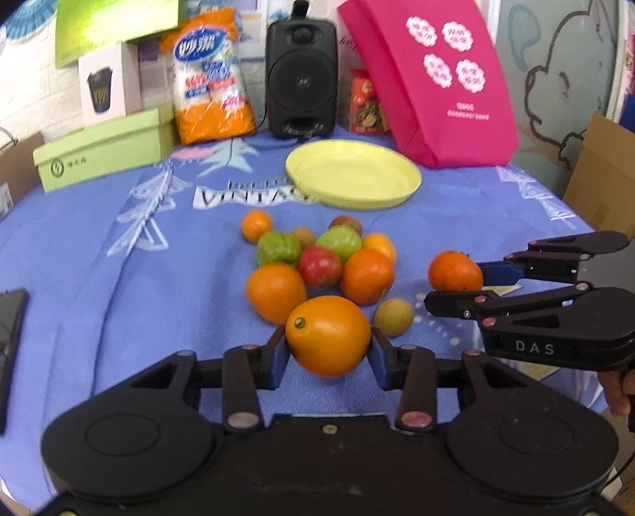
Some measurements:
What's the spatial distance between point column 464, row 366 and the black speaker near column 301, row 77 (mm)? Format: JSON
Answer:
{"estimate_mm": 499}
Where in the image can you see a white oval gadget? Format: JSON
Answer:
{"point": null}
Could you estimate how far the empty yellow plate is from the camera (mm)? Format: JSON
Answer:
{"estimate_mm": 392}
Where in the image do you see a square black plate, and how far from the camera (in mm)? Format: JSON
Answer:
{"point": null, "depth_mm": null}
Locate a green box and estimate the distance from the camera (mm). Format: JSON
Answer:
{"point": [103, 149], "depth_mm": 367}
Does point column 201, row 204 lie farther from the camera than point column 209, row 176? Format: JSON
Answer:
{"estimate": false}
